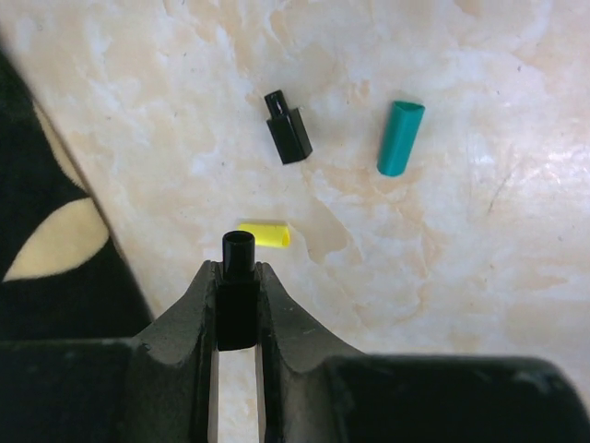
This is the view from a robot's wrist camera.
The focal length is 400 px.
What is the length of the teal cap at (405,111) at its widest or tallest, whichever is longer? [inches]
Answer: It's about 1.2 inches long.
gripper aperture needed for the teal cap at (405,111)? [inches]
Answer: Somewhere near 0.5 inches.
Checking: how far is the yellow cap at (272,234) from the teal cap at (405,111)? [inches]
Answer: The distance is about 3.8 inches.
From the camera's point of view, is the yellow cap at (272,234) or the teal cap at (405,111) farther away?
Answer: The yellow cap is more distant.
